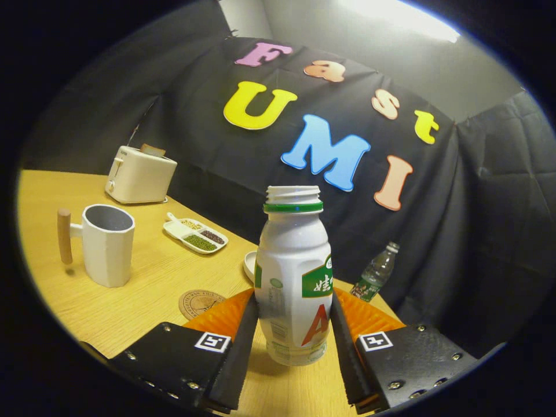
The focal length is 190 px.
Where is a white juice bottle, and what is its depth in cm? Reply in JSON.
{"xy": [293, 274], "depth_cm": 10.0}
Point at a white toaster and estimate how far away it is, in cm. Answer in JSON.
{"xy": [141, 172], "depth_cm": 38.0}
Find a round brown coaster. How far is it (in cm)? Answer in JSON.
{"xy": [197, 300], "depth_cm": 21.7}
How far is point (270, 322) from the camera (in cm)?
11.1
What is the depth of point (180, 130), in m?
0.675
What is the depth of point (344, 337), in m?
0.076
